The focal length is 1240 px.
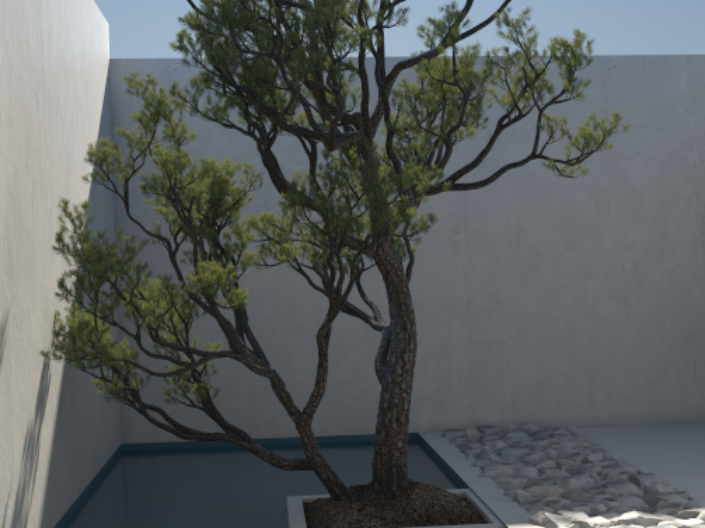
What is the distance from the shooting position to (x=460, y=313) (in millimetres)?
9099

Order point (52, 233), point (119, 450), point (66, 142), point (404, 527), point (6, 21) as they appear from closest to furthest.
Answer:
point (6, 21) → point (404, 527) → point (52, 233) → point (66, 142) → point (119, 450)

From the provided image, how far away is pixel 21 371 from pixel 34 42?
1616mm

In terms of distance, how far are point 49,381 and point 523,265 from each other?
4.16m

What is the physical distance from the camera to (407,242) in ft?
21.0

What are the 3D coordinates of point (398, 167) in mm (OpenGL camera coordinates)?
(216, 447, -5760)

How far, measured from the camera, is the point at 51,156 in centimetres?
631

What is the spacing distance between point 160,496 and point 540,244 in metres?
3.57

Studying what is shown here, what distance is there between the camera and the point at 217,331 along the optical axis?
8974mm

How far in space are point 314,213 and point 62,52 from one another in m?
2.71

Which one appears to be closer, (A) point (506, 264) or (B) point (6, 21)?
(B) point (6, 21)

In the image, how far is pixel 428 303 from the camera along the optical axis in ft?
29.8

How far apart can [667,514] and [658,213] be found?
148 inches

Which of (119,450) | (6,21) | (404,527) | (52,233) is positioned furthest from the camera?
(119,450)

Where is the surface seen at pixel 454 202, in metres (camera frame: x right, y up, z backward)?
(0.75, 0.45, -9.11)

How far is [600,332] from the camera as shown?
9176 millimetres

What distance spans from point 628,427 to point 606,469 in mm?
2090

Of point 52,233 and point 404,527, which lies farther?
point 52,233

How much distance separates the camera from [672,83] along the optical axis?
9227mm

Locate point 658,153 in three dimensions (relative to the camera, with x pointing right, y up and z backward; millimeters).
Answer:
(2281, 825, -9217)

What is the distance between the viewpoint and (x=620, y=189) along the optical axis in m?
9.19

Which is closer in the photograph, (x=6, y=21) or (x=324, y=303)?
(x=6, y=21)

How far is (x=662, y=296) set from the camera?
9209 mm
